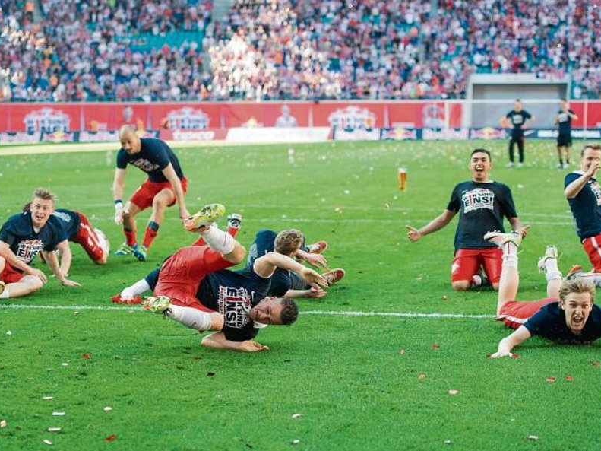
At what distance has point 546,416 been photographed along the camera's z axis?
6.11 m

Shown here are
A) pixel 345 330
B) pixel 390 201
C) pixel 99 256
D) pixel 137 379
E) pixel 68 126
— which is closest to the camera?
pixel 137 379

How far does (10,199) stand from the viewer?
2061 cm

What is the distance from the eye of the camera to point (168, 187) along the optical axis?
13936 millimetres

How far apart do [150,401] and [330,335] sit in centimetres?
234

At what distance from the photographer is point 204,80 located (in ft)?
161

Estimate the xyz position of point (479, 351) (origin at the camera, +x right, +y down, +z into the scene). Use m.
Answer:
(1.42, 1.00, 7.83)

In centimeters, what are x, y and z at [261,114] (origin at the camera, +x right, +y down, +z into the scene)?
(-178, -510, 4556)

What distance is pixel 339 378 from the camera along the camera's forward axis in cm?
710

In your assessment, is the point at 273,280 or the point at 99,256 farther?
the point at 99,256

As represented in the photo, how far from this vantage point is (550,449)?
554 cm

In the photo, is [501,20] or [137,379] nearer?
[137,379]

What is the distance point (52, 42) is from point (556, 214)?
40089 mm

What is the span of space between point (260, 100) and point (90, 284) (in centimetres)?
3573

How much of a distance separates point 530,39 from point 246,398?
45.2 m

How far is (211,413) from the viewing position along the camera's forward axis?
247 inches

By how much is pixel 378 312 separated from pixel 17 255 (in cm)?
404

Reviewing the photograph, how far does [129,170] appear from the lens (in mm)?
29564

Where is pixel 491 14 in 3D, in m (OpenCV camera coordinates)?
(9.74, -10.75, 50.42)

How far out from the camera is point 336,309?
977 cm

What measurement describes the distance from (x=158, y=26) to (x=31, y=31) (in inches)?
261

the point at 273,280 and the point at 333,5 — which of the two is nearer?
the point at 273,280

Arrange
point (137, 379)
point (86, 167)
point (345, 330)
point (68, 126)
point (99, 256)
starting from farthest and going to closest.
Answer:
point (68, 126) → point (86, 167) → point (99, 256) → point (345, 330) → point (137, 379)
